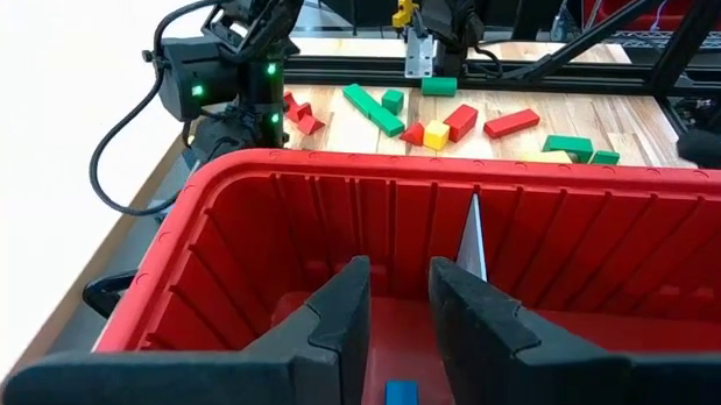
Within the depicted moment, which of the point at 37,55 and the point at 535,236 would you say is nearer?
the point at 535,236

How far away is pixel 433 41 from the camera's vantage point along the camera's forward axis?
2.481ft

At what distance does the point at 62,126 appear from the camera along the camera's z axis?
0.615 m

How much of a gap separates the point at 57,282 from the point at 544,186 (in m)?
0.513

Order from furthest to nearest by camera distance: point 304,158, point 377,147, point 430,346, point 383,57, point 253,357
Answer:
point 383,57 → point 377,147 → point 430,346 → point 304,158 → point 253,357

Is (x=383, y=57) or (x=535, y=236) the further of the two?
(x=383, y=57)

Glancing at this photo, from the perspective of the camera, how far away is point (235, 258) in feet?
1.043

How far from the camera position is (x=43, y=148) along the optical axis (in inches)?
22.84

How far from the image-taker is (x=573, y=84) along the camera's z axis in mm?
665

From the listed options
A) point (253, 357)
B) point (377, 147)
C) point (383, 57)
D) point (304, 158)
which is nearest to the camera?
point (253, 357)

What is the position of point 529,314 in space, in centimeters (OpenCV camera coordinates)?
(3.2, 2.1, 7.0)

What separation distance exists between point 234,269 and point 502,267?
240 millimetres

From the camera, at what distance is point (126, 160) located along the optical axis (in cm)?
55.3

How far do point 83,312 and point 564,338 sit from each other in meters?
0.523

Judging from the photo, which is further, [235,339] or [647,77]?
[647,77]

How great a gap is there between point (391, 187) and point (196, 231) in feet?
0.486

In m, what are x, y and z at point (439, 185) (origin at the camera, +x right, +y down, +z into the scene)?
(0.061, -0.013, 0.288)

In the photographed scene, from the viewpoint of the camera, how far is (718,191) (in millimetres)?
264

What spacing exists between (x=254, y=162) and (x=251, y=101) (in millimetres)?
147

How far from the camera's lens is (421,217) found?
0.314 m

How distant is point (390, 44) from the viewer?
80.7 cm

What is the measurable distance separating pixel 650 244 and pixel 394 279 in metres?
0.227

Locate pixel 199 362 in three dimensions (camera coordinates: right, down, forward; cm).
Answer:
(-1.5, 1.5, 3.5)
